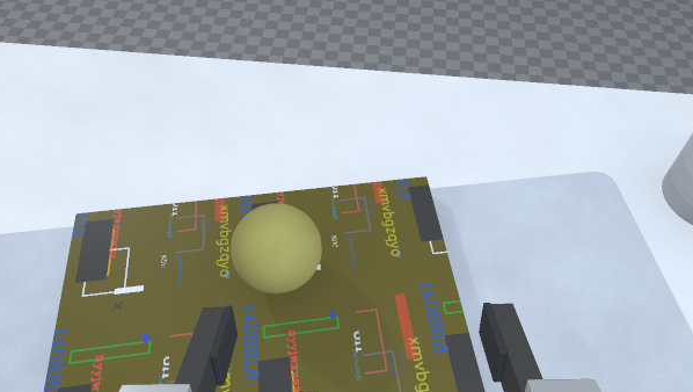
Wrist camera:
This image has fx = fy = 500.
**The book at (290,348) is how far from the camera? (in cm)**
Around 21.7 cm

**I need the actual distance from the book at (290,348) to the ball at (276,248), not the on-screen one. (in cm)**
Around 4.7 cm

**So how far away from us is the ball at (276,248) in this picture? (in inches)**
Around 8.0 in

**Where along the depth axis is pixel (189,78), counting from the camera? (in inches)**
Around 13.1 in

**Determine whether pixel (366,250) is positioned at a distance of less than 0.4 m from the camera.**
Yep

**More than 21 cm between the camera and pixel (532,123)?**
Yep

